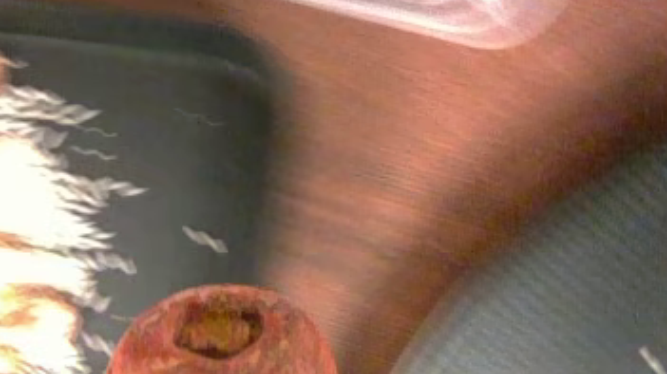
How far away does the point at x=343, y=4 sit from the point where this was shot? 8.5 in.
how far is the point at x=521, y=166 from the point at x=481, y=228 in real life 1.0 in.
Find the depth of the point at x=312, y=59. 8.5 in.
